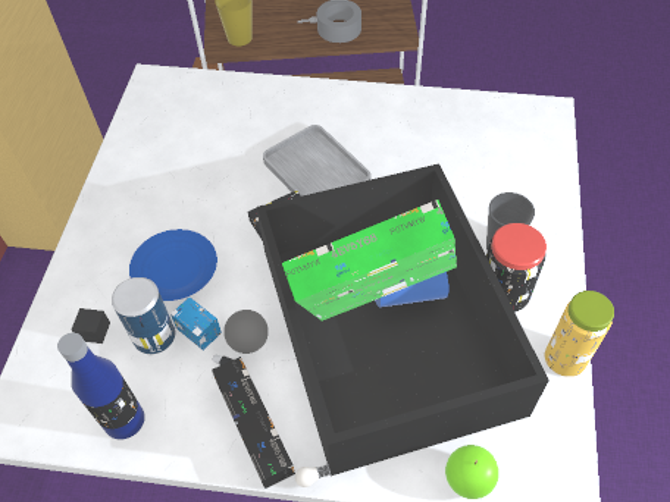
From this vantage point, how far off is point column 34, row 37? Round it.
about 1.94 m
Nearer to camera: the bottle @ column 102, row 389, or the box @ column 196, row 323?
the bottle
How far into the scene is point column 80, row 383, counting from the camera? Round it.
about 0.88 m
